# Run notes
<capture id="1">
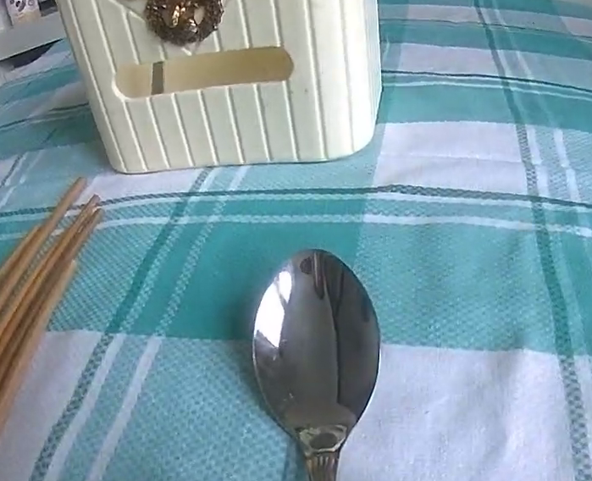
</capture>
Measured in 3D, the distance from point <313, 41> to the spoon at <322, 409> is one hundred seventy millimetres.
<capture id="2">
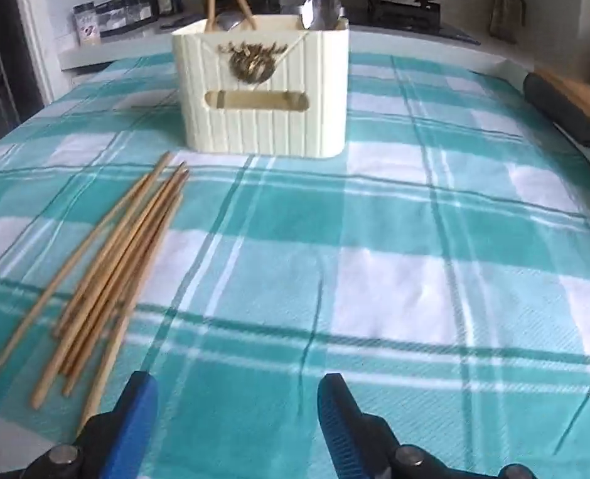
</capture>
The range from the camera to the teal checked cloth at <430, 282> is two hundred forty-three millimetres.
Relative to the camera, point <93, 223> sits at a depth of two hundred eighty-seven millimetres.
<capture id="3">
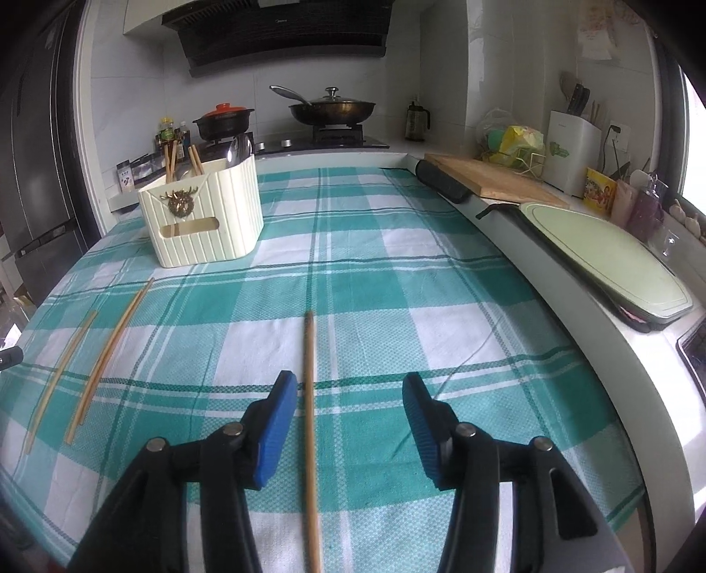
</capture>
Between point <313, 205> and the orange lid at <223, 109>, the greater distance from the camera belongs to the orange lid at <223, 109>.
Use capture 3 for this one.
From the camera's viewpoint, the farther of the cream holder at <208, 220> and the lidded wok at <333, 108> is the lidded wok.
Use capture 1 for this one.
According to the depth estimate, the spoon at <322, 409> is one hundred forty-eight millimetres from the camera.
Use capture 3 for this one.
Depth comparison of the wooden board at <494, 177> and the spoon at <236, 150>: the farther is the wooden board.
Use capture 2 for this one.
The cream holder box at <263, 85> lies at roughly three hundred twenty-two millimetres from the camera.
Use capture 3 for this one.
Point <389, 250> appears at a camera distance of three hundred fifty-two millimetres.
